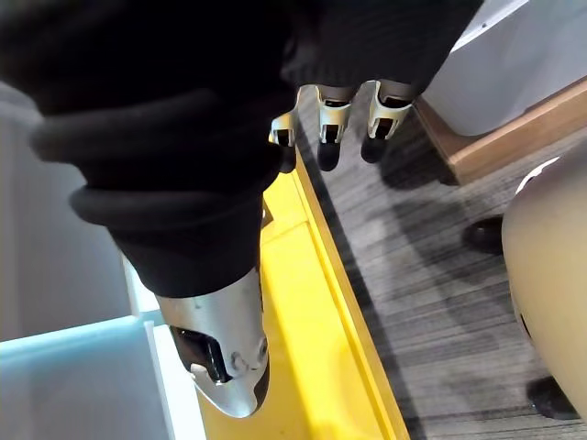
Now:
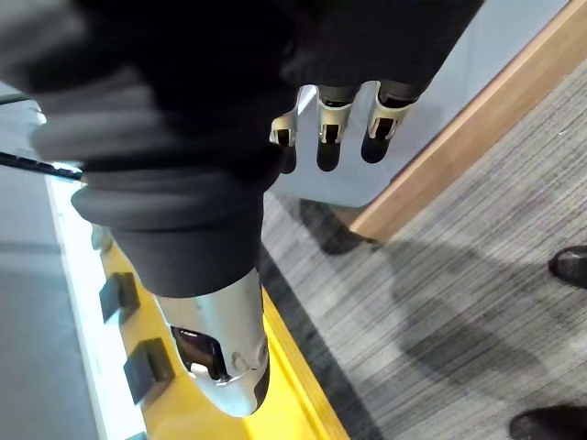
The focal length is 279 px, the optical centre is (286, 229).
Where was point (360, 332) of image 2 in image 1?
[403, 271]
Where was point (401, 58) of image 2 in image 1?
on the gripper
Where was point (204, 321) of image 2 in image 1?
on the gripper
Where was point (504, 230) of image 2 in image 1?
out of view
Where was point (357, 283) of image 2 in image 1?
[413, 223]
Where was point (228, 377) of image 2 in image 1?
on the gripper
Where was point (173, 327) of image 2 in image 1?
on the gripper
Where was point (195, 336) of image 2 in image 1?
on the gripper
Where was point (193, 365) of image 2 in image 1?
on the gripper
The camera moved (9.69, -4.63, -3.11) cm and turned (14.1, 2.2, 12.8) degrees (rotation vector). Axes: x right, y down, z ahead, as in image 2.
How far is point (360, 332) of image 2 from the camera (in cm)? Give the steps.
Same point in image 1: (403, 271)
Lens distortion: small
Corrected for the turn = (403, 271) rotated by (-14.1, -2.2, -12.8) degrees = (411, 316)
Parallax in x = 411 − 360 = 51 px
Pixels from centre = 411 − 286 = 125 px
Depth = (focal length × move right − pixels from centre × move ahead) / parallax = (279 × 9.69 − 125 × (-3.11)) / 51 = (2703.51 − (-388.75)) / 51 = 3092.26 / 51 = 60.6 cm
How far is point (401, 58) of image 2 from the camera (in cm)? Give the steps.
Same point in image 1: it moves with the camera, so can't triangulate
Estimated depth ≈ 6.4 cm
